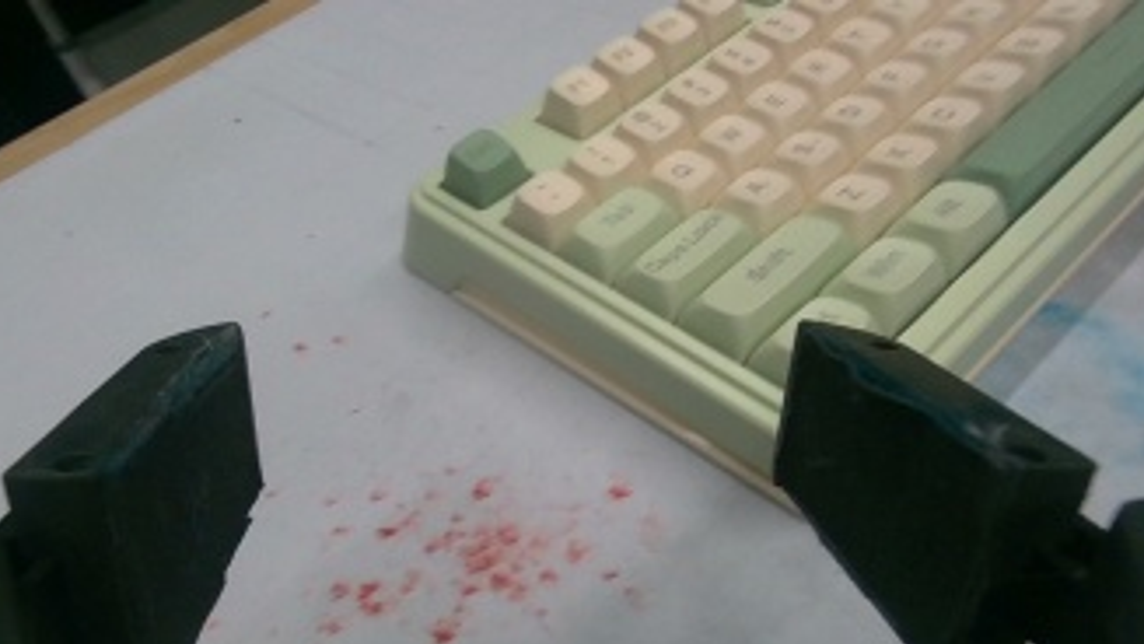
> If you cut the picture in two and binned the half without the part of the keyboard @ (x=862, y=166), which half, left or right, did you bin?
Left
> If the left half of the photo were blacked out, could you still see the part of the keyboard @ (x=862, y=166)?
Yes
